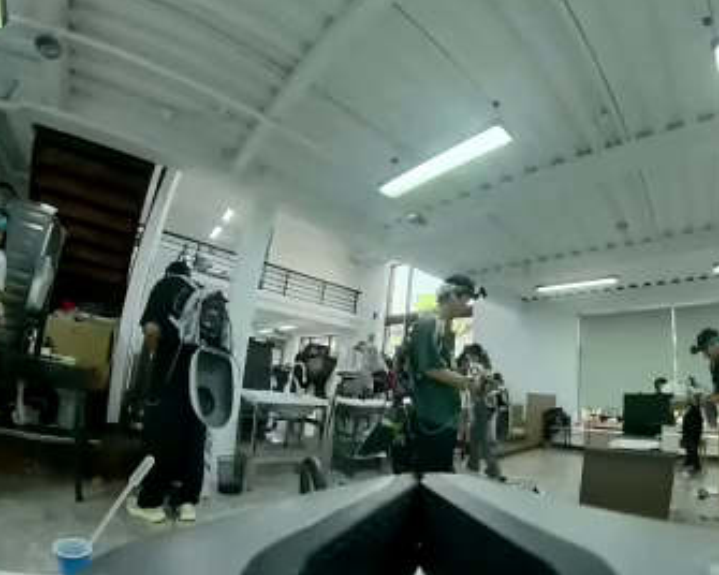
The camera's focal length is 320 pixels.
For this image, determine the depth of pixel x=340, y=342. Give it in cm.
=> 548.7 cm.
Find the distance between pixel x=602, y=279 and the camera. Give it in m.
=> Close to 3.416 m.
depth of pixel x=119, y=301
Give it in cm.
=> It's roughly 336.2 cm from the lens.
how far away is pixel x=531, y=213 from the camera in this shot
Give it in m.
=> Maybe 2.978 m.
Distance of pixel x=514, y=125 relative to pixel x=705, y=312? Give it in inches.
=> Straight line: 157.4 in.
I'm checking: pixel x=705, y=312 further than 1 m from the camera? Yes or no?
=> yes
